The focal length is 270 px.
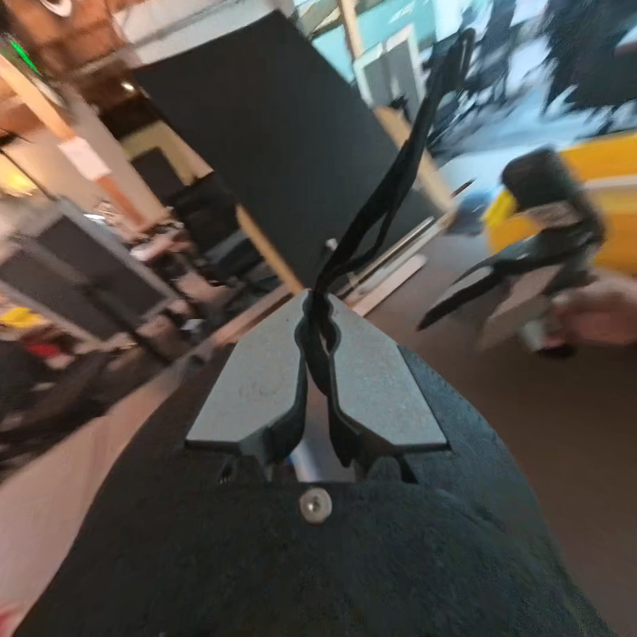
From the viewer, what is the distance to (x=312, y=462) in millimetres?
340

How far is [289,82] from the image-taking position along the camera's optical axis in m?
0.432

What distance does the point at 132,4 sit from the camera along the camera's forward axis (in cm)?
423.8

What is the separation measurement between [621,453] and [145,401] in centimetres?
73.6

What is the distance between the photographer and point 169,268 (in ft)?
12.438

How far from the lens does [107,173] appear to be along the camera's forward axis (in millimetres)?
3678

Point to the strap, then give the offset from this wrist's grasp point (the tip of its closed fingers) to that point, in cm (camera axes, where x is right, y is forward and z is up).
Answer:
[386,206], offset (3.2, -2.6, 3.8)

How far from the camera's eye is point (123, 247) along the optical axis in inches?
24.54

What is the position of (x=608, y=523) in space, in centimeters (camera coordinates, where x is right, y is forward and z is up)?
(22.9, 21.1, -16.1)

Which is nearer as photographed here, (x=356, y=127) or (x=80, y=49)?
(x=356, y=127)

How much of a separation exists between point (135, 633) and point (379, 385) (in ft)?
0.215

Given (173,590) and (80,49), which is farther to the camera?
(80,49)

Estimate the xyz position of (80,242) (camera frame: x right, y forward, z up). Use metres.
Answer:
(-0.519, 0.584, 0.166)

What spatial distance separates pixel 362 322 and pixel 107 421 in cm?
71.4

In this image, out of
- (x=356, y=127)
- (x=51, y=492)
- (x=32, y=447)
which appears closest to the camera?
(x=356, y=127)

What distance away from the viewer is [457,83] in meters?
0.110

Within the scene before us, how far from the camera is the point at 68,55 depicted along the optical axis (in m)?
4.098

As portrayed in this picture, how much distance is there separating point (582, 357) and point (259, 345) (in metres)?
0.382
